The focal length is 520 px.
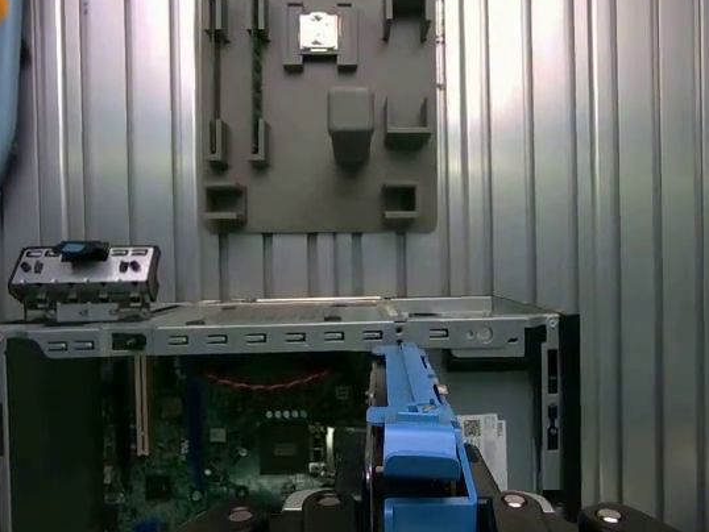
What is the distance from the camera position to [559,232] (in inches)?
18.44

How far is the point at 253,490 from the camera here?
454mm

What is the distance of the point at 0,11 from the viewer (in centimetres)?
43.4

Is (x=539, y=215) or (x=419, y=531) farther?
(x=539, y=215)

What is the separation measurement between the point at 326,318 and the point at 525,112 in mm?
286

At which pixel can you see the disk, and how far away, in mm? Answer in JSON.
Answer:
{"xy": [410, 451], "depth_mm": 121}

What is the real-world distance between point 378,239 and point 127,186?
0.230 metres

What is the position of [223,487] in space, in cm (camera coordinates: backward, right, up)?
(-45.4, -11.3, -19.2)

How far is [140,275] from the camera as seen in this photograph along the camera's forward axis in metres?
0.337

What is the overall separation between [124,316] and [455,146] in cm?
30.6

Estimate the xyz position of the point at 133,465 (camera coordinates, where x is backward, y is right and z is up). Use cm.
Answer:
(-45.5, -19.0, -17.2)

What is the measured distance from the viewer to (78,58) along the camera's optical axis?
0.470 meters

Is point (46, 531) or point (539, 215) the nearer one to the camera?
point (46, 531)

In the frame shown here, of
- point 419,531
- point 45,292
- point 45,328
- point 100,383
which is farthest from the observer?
point 100,383

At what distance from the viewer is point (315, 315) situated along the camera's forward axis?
342 millimetres

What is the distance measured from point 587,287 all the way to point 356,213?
0.222 metres

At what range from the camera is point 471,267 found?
1.540 ft

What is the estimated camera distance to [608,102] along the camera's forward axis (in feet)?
1.533
